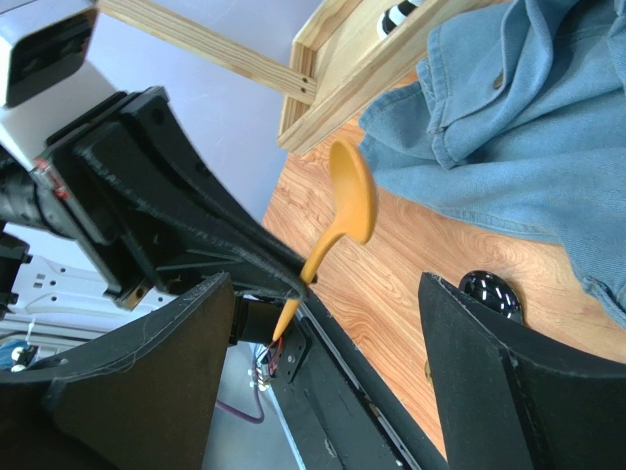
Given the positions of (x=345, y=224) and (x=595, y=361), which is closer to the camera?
(x=595, y=361)

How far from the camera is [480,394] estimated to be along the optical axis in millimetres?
86

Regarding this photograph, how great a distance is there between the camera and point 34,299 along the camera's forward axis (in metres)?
0.49

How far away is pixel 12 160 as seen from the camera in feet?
0.75

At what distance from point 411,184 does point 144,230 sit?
28.4 centimetres

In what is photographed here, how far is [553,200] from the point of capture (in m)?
0.29

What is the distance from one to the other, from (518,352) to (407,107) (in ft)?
1.31

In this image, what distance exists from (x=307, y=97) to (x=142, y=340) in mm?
720

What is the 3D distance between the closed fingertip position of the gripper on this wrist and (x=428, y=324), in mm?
39

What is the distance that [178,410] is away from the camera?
0.10 metres

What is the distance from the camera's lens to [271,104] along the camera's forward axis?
84.1 centimetres

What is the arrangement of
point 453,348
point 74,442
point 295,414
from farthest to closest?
point 295,414 > point 453,348 > point 74,442

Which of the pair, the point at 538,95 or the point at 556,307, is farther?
the point at 538,95

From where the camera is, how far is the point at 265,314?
22.76 inches

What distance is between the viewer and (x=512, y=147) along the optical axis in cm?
33.2

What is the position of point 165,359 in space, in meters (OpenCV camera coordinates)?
(-0.031, 0.026, 0.089)

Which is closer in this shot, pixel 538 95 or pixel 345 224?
pixel 345 224

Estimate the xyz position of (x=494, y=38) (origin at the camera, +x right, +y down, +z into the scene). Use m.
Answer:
(0.170, -0.183, 0.384)

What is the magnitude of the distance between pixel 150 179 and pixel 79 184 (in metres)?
0.03

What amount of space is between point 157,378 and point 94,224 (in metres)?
0.13

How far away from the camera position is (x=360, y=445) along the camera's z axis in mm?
425

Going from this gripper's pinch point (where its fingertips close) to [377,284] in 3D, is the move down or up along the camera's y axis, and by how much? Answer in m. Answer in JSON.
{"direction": "down", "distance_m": 0.039}

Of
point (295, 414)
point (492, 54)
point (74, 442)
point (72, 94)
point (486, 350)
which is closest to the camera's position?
point (74, 442)

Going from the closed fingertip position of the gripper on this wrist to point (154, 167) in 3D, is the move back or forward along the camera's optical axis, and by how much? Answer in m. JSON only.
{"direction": "forward", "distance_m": 0.046}

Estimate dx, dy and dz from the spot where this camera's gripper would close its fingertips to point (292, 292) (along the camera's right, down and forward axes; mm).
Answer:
(-15, 13, 72)

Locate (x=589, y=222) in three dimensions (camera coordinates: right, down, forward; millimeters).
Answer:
(168, -8, 248)

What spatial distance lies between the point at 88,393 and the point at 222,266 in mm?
161
